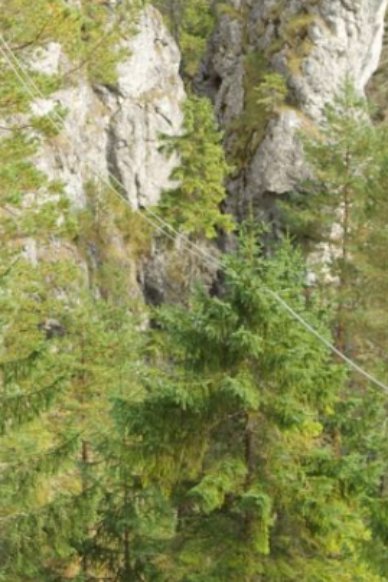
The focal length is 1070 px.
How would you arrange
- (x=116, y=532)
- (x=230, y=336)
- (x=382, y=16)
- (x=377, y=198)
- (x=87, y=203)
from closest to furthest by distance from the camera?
(x=230, y=336) < (x=116, y=532) < (x=377, y=198) < (x=87, y=203) < (x=382, y=16)

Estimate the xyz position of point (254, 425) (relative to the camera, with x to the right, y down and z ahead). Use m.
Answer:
(0.45, 1.02, 8.33)

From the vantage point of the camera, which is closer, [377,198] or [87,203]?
[377,198]

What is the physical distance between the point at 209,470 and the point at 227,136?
2152cm

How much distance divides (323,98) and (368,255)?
8200 mm

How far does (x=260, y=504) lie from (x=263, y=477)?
377mm

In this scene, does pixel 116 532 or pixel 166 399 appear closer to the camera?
pixel 166 399

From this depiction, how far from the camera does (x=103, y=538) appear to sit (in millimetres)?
9985

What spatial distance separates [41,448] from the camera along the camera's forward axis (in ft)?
31.3

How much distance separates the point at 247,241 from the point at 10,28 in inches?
201

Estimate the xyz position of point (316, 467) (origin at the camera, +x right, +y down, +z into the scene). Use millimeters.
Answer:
(917, 1325, 8319)

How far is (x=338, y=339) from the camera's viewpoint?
2037 centimetres

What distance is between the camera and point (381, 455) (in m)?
9.33

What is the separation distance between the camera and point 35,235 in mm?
12925

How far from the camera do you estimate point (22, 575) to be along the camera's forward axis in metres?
8.89

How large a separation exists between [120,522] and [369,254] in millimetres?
12574

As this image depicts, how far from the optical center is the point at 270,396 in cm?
807

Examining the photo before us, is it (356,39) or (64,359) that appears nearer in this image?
(64,359)

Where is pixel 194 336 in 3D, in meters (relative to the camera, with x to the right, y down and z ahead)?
(0.00, 0.35, 8.38)

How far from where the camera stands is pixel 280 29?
29348mm

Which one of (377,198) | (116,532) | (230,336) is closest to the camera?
(230,336)

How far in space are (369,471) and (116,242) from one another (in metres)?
17.5

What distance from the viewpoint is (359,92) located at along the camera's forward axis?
28.4 metres
